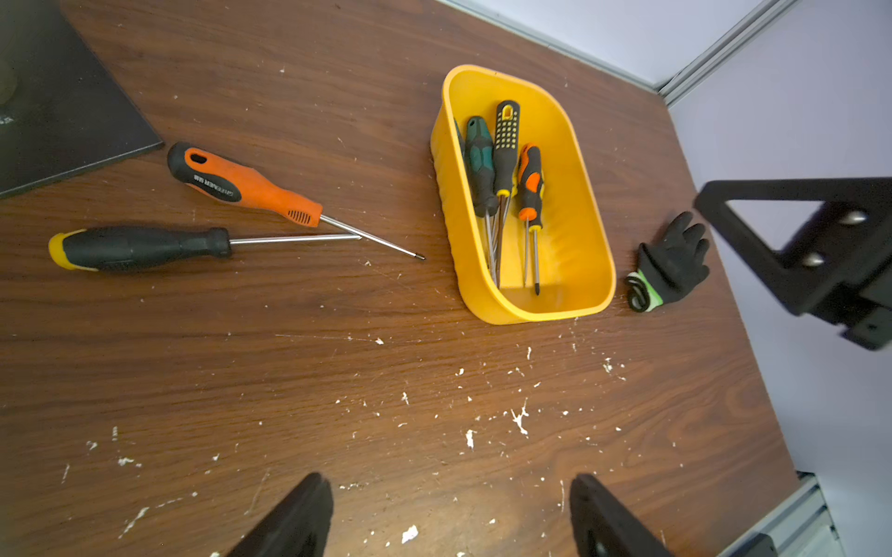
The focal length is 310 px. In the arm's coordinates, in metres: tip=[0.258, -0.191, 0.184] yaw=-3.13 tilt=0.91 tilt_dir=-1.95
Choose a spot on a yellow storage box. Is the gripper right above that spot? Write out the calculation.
Yellow storage box: at (446, 203)
Where the gripper would land: (348, 445)
Gap right in the picture ≈ 0.066 m
Gap up in the picture ≈ 0.203 m
Picture right, in the arm's axes = (cos(yaw), sin(yaw)) = (cos(-3.13), sin(-3.13)) = (-1.000, -0.012)
Picture up, in the arm's axes = (-sin(yaw), cos(yaw)) = (0.012, -1.000)
Move = gap right × picture right + gap up × picture up = 0.066 × (-1.000, -0.012) + 0.203 × (0.012, -1.000) = (-0.064, -0.204) m
Goal = tip + move = (0.258, -0.191) + (-0.064, -0.204) = (0.194, -0.395) m
Length of the move = √((-0.064)² + (-0.204)²) = 0.214 m
Lined up (within 0.02 m)? 0.214 ≥ 0.02, so no
